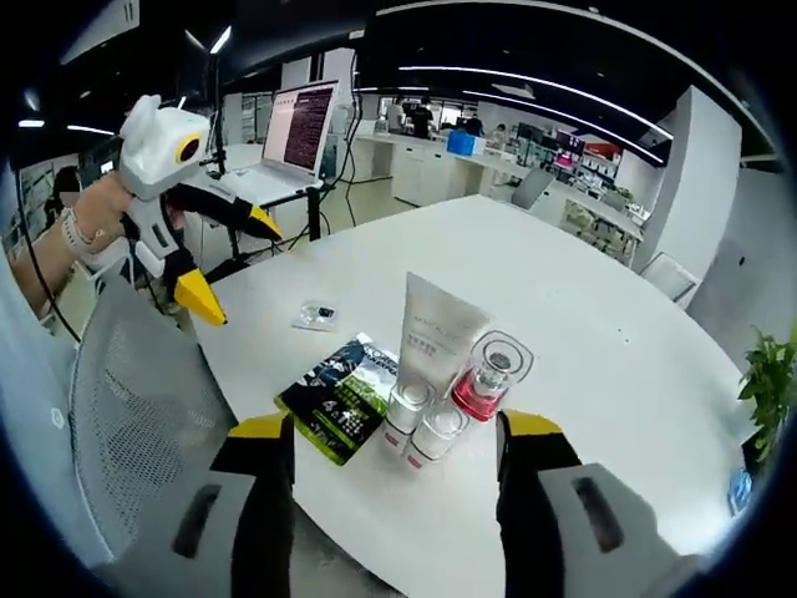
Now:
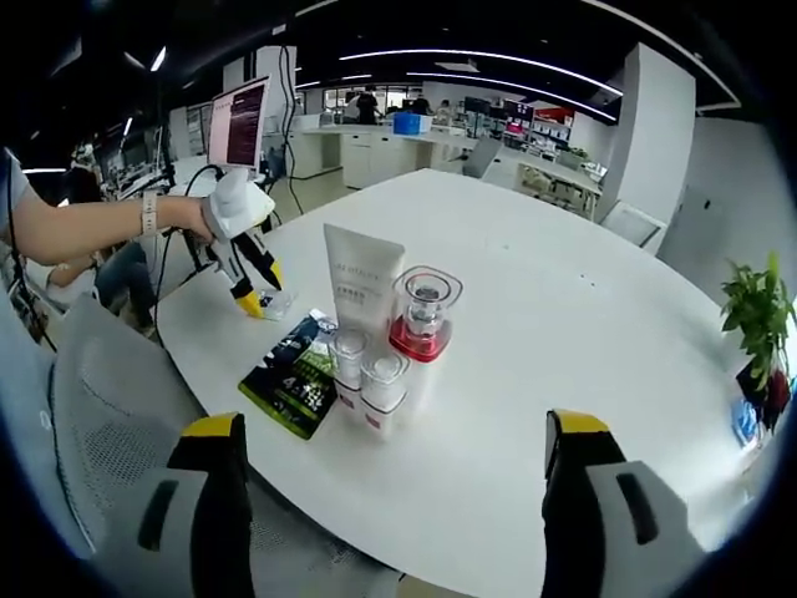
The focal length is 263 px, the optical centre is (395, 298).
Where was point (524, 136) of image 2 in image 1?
[573, 169]
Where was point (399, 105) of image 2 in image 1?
[452, 122]
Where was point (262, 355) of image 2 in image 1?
[303, 372]
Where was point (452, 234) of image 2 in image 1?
[502, 271]
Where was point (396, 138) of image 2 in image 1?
[449, 157]
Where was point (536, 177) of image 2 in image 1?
[579, 213]
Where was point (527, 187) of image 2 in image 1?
[571, 223]
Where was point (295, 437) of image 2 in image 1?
[329, 461]
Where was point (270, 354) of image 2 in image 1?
[312, 373]
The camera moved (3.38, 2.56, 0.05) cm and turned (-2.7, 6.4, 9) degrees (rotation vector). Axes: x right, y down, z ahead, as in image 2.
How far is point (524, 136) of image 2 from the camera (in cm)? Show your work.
Match in image 1: (573, 169)
Lens distortion: too large to triangulate
Depth by eye ≈ 364.0 cm
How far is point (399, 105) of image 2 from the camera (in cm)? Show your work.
Match in image 1: (452, 122)
Lens distortion: too large to triangulate
Depth by eye ≈ 438.6 cm
